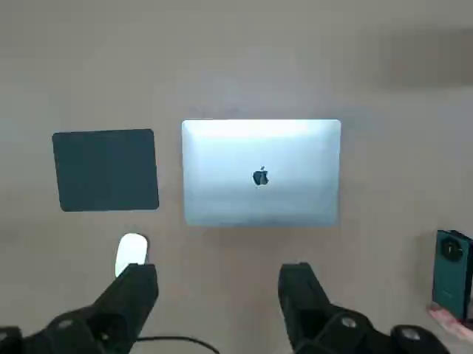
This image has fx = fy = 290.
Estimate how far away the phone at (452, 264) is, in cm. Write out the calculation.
Actual span ~ 16.1 cm
Endpoints: (450, 312), (455, 231)
Span in pixels = sqrt((455 - 450)**2 + (312 - 231)**2) = 81 px
Depth = focal length * actual span / span in pixels = 290 * 16.1 / 81 = 57.6 cm
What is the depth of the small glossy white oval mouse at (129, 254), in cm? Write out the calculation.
Actual span ~ 6.2 cm
Endpoints: (117, 253), (146, 257)
Span in pixels = sqrt((146 - 117)**2 + (257 - 253)**2) = 29 px
Depth = focal length * actual span / span in pixels = 290 * 6.2 / 29 = 62.0 cm
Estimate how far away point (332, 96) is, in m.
0.545
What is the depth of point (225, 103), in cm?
55.2
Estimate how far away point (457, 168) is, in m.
0.558
